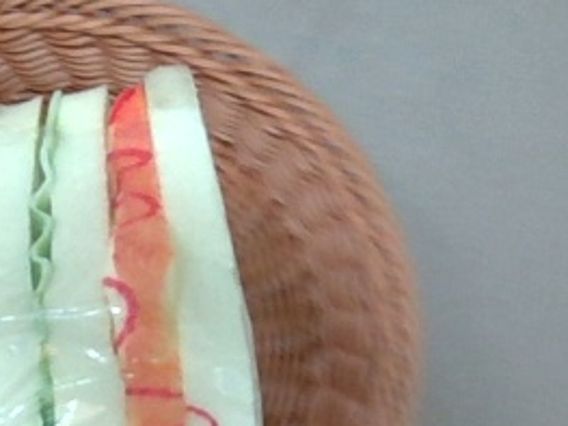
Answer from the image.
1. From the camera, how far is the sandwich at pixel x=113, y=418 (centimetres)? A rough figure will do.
About 13 cm from the camera.
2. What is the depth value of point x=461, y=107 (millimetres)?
Looks like 385 mm.
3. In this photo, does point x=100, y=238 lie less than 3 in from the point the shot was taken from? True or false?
False
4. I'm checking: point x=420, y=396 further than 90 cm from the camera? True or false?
False
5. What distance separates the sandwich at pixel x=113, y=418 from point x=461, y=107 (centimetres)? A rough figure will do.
Approximately 29 cm.
